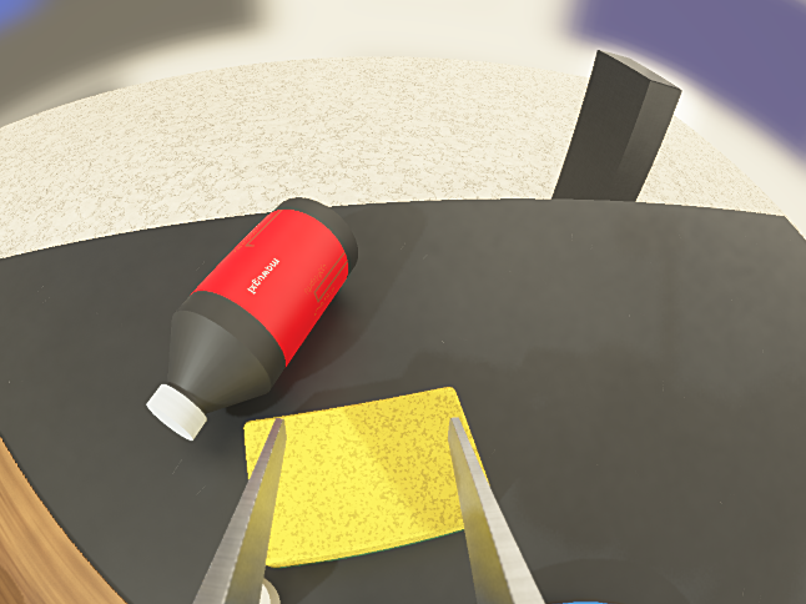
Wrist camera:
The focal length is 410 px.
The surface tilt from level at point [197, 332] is 35 deg.
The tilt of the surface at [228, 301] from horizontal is 11 deg.
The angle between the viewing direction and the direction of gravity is 42 deg.
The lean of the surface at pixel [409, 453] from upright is 90 deg.
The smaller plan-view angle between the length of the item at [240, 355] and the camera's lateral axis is 69 deg.
